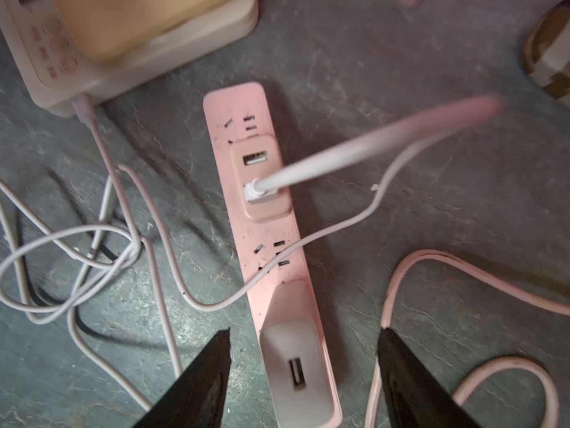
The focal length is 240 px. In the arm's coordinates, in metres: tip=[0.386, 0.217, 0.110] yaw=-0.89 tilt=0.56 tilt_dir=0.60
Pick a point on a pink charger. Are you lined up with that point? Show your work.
Pink charger: pixel (270, 209)
Spot straight below the gripper: (301, 336)
Error right in the image: about -0.015 m
Error up in the image: about 0.053 m
Image right, in the arm's axes = (cos(yaw), sin(yaw)) = (cos(-0.89), sin(-0.89)) = (0.629, -0.777)
Image up, in the arm's axes = (-sin(yaw), cos(yaw)) = (0.777, 0.629)
Move = error right * image right + error up * image up = -0.015 * (0.629, -0.777) + 0.053 * (0.777, 0.629) = (0.032, 0.045) m
Goal = tip + move = (0.386, 0.217) + (0.032, 0.045) = (0.418, 0.262) m
Distance to move = sqrt(0.032^2 + 0.045^2) = 0.055 m
Lined up (within 0.02 m)? 0.055 >= 0.02, so no
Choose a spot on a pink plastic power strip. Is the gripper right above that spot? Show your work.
Pink plastic power strip: pixel (244, 107)
Spot straight below the gripper: (301, 336)
Error right in the image: about -0.038 m
Error up in the image: about 0.123 m
Image right, in the arm's axes = (cos(yaw), sin(yaw)) = (cos(-0.89), sin(-0.89)) = (0.629, -0.777)
Image up, in the arm's axes = (-sin(yaw), cos(yaw)) = (0.777, 0.629)
Move = error right * image right + error up * image up = -0.038 * (0.629, -0.777) + 0.123 * (0.777, 0.629) = (0.072, 0.107) m
Goal = tip + move = (0.386, 0.217) + (0.072, 0.107) = (0.458, 0.324) m
Distance to move = sqrt(0.072^2 + 0.107^2) = 0.129 m
Lined up (within 0.02 m)? 0.129 >= 0.02, so no
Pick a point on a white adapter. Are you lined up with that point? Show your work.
White adapter: pixel (293, 370)
Spot straight below the gripper: (301, 336)
Error right in the image: about -0.003 m
Error up in the image: about -0.015 m
Image right, in the arm's axes = (cos(yaw), sin(yaw)) = (cos(-0.89), sin(-0.89)) = (0.629, -0.777)
Image up, in the arm's axes = (-sin(yaw), cos(yaw)) = (0.777, 0.629)
Move = error right * image right + error up * image up = -0.003 * (0.629, -0.777) + (-0.015) * (0.777, 0.629) = (-0.014, -0.007) m
Goal = tip + move = (0.386, 0.217) + (-0.014, -0.007) = (0.372, 0.210) m
Distance to move = sqrt((-0.014)^2 + (-0.007)^2) = 0.016 m
Lined up (within 0.02 m)? 0.016 < 0.02, so yes
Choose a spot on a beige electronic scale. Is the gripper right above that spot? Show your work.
Beige electronic scale: pixel (185, 41)
Spot straight below the gripper: (301, 336)
Error right in the image: about -0.084 m
Error up in the image: about 0.172 m
Image right, in the arm's axes = (cos(yaw), sin(yaw)) = (cos(-0.89), sin(-0.89)) = (0.629, -0.777)
Image up, in the arm's axes = (-sin(yaw), cos(yaw)) = (0.777, 0.629)
Move = error right * image right + error up * image up = -0.084 * (0.629, -0.777) + 0.172 * (0.777, 0.629) = (0.081, 0.173) m
Goal = tip + move = (0.386, 0.217) + (0.081, 0.173) = (0.467, 0.390) m
Distance to move = sqrt(0.081^2 + 0.173^2) = 0.191 m
Lined up (within 0.02 m)? 0.191 >= 0.02, so no
